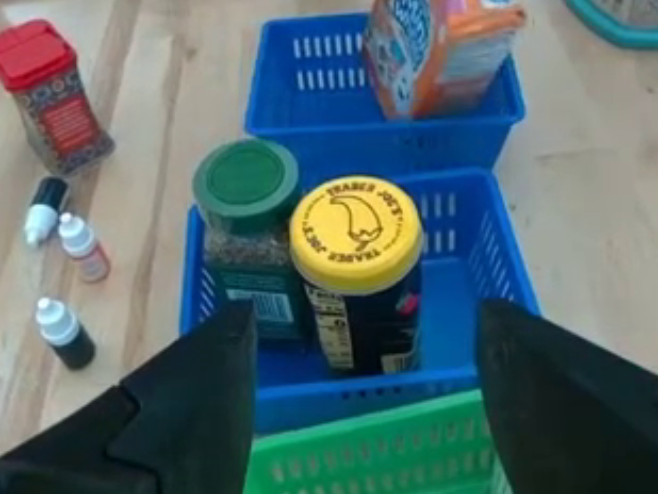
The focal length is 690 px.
Could a parallel gripper set to 0.1 meters close around the yellow lid at (352, 224)? Write 1 for yes and 0 for no. -> 1
What's the actual width across the green lid at (248, 169)? In metres, please. Roughly is fine. Leave out the unit. -> 0.04
What depth does the camera see the yellow lid at (352, 224) at? In metres, please. Roughly is fine. Leave out the unit. -> 0.26
Distance from the orange packet at (448, 15) to the blue tray at (471, 260)? In metres, please. Roughly is fine. Leave out the unit. -> 0.13
From this vantage point, how far off is the blue tray at (471, 260)? In metres, please. Roughly is fine. Leave out the unit. -> 0.36
